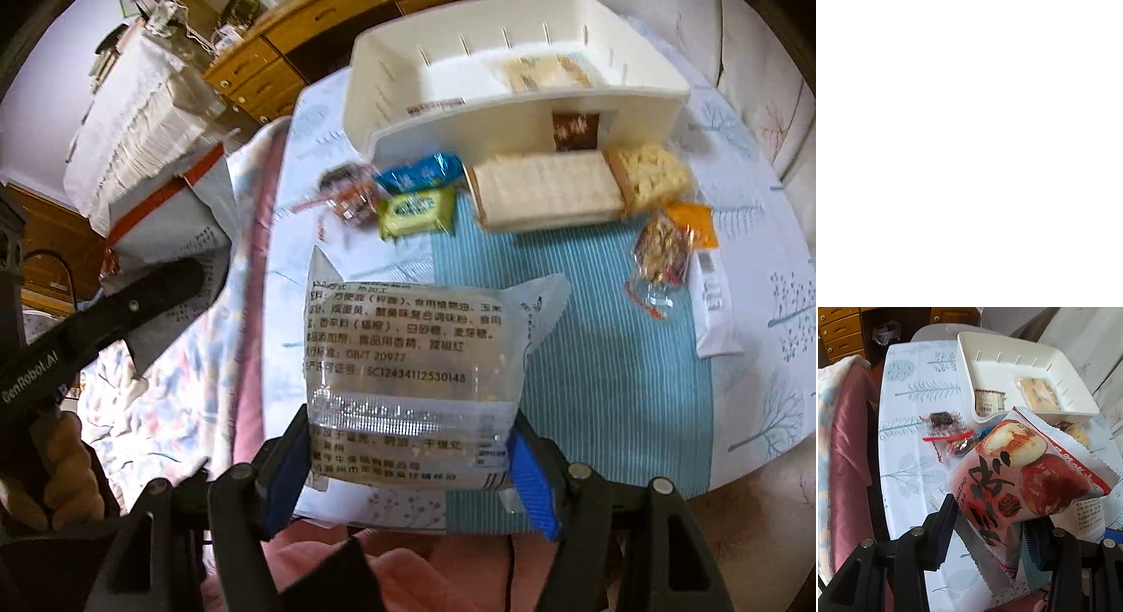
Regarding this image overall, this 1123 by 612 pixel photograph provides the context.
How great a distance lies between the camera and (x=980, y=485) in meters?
0.10

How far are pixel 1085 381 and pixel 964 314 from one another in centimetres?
95.2

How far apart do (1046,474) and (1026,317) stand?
0.70m

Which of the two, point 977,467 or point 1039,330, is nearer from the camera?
point 977,467

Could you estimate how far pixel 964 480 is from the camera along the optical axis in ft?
0.34

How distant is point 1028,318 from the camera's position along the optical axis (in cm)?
47.6

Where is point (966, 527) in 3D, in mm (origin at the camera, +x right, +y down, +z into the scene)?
(-3, 44, 110)

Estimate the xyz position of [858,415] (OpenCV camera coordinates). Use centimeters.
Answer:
(-40.9, -15.6, 53.3)

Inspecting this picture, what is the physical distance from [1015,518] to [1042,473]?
0.03m

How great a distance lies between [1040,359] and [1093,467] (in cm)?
49.2

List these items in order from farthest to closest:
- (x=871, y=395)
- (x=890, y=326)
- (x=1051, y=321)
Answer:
(x=890, y=326) → (x=871, y=395) → (x=1051, y=321)

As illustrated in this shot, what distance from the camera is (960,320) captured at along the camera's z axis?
37.39 inches

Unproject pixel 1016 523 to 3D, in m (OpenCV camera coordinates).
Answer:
(0.023, 0.034, 0.085)

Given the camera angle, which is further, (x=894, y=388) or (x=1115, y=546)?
(x=894, y=388)

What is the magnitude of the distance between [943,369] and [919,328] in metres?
1.35

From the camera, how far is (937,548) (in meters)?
0.07

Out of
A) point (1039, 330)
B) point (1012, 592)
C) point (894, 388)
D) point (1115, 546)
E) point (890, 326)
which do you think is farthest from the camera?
point (890, 326)

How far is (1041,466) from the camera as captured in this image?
79 millimetres

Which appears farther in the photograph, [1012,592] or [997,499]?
[1012,592]

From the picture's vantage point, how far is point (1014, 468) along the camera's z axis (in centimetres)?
8.5

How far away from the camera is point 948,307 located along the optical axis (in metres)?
0.83

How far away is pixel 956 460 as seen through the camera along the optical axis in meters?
0.31

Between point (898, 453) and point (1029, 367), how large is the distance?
434mm
